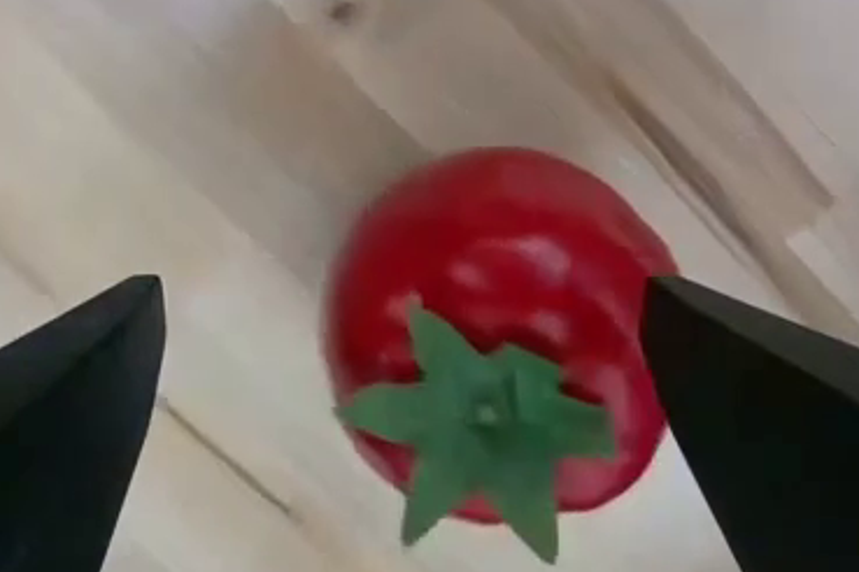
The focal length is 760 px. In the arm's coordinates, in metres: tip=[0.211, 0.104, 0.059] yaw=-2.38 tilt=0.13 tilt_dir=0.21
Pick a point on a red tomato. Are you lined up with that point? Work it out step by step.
Red tomato: pixel (501, 238)
Going straight down, the gripper lands at: (427, 260)
Error right in the image ~ 0.012 m
Error up in the image ~ 0.004 m
Image right, in the arm's axes = (cos(yaw), sin(yaw)) = (cos(-2.38), sin(-2.38)) = (-0.724, -0.690)
Image up, in the arm's axes = (-sin(yaw), cos(yaw)) = (0.690, -0.724)
Move = error right * image right + error up * image up = 0.012 * (-0.724, -0.690) + 0.004 * (0.690, -0.724) = (-0.006, -0.011) m
Goal = tip + move = (0.211, 0.104) + (-0.006, -0.011) = (0.205, 0.093) m
Length of the move = sqrt((-0.006)**2 + (-0.011)**2) = 0.013 m
Lined up (within 0.02 m)? 0.013 < 0.02, so yes
